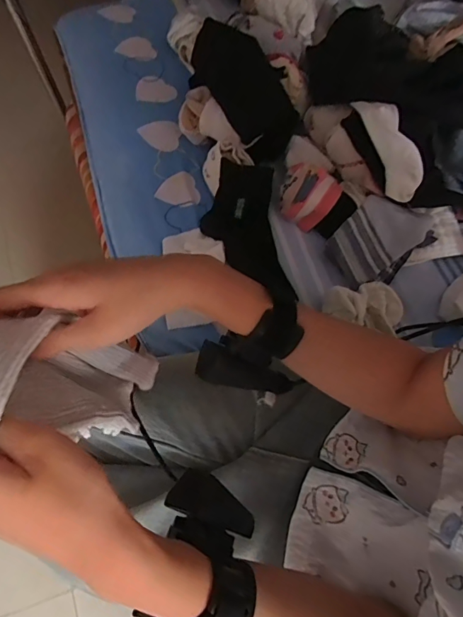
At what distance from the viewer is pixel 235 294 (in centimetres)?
30.9

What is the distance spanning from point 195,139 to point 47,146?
89.2 centimetres

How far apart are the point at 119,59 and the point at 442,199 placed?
0.54 metres

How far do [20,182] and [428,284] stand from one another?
121.0 centimetres

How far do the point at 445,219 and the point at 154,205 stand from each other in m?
0.39

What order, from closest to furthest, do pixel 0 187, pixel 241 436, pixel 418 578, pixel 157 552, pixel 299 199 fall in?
pixel 157 552
pixel 418 578
pixel 241 436
pixel 299 199
pixel 0 187

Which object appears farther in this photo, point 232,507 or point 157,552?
point 232,507

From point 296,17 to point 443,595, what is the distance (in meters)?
0.64

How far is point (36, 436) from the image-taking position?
0.23 meters

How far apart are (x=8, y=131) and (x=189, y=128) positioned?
45.71 inches

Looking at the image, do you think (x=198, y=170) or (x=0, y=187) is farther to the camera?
(x=0, y=187)

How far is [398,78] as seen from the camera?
1.760ft

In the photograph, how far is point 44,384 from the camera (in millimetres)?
297

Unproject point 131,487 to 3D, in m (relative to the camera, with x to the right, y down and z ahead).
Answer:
(-0.106, 0.189, 0.450)

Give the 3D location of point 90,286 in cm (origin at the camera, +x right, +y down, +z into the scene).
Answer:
(-9.2, -1.4, 27.9)

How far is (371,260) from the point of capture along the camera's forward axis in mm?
548

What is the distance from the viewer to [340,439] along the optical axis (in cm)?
39.7

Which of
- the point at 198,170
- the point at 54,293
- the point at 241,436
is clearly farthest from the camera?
the point at 198,170

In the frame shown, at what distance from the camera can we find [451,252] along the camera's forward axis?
55.9cm

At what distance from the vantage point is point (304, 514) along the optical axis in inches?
15.06

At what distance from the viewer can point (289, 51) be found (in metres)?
0.57

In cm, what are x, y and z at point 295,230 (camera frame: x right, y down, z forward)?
(8.7, -10.6, 57.9)

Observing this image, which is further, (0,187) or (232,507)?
(0,187)
